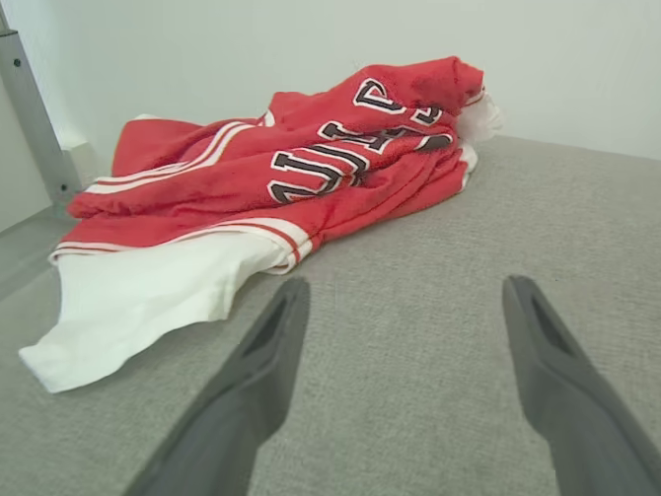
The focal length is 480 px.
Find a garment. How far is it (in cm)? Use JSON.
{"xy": [269, 178], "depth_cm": 29.8}
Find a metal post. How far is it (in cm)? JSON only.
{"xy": [27, 115], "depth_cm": 79.0}
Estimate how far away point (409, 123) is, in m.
0.324
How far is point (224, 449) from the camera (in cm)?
7.1
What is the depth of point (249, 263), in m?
0.264
